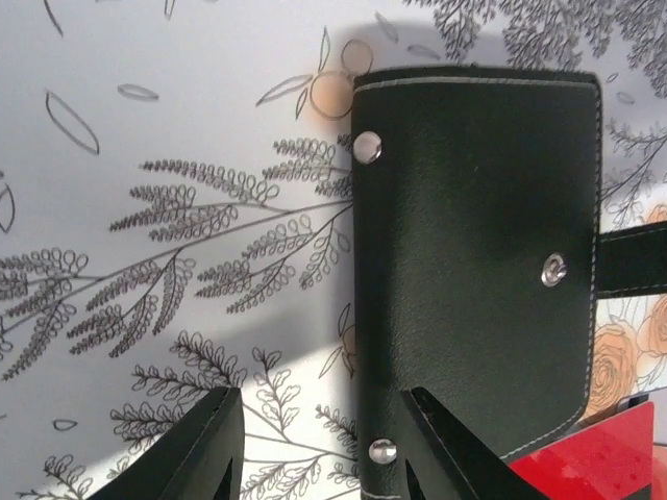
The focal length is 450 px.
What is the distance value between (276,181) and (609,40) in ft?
0.395

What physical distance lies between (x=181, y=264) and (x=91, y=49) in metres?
0.044

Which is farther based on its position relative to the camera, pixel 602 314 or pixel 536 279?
pixel 602 314

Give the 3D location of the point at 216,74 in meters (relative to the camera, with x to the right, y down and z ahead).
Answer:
(-0.024, -0.036, 0.092)

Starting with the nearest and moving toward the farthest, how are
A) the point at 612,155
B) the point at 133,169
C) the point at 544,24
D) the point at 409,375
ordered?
the point at 133,169
the point at 409,375
the point at 544,24
the point at 612,155

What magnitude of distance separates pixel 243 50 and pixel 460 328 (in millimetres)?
81

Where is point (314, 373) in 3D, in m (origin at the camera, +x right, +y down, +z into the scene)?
(-0.005, 0.031, 0.113)

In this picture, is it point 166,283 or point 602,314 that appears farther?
point 602,314

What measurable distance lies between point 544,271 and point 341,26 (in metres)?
0.082

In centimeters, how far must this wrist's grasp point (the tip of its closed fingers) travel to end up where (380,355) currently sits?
2.0

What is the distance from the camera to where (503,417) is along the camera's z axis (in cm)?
12.3

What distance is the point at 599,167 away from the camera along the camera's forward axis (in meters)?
0.132

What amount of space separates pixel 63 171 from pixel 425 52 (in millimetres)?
88

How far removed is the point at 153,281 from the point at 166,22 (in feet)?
0.170

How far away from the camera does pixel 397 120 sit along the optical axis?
0.321 feet

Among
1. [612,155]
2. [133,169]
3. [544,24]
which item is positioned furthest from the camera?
[612,155]

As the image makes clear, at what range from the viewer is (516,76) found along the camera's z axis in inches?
4.32

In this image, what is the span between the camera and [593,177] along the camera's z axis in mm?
131

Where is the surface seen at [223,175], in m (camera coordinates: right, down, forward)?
(-0.024, -0.016, 0.096)

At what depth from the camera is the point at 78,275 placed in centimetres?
8.6

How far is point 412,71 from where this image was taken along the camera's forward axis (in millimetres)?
98

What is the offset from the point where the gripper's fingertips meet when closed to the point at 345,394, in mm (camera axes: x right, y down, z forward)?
(5, 3, 22)

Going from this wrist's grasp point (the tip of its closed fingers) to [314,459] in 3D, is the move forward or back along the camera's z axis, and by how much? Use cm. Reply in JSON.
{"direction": "forward", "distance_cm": 2.1}

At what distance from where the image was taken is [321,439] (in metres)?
0.116

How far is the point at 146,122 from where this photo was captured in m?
0.088

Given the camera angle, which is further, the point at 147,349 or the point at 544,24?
the point at 544,24

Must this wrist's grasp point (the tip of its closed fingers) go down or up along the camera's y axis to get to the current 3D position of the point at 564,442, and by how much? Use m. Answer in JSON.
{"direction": "down", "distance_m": 0.033}
